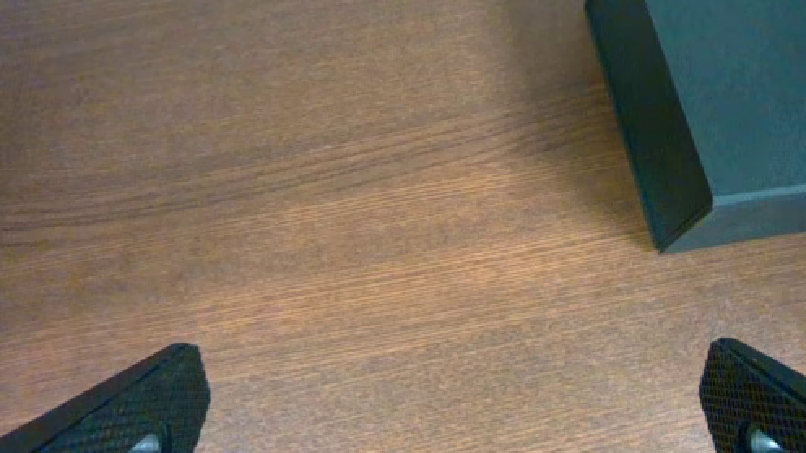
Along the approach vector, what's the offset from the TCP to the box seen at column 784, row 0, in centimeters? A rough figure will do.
21 centimeters

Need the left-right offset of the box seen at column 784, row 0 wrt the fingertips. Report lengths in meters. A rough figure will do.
right 0.17 meters

